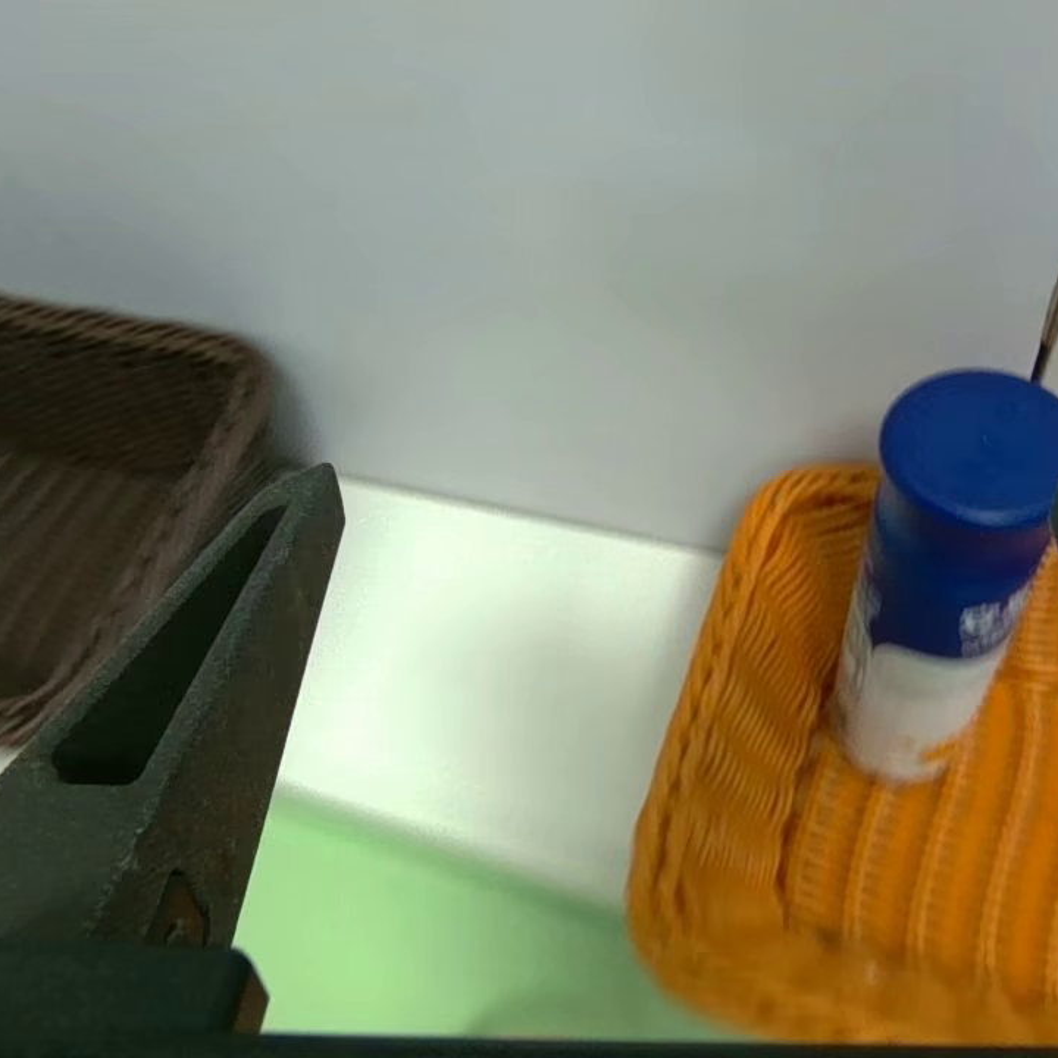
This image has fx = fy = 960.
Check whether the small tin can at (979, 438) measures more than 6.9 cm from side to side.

No

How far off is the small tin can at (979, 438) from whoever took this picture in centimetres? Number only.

24.6

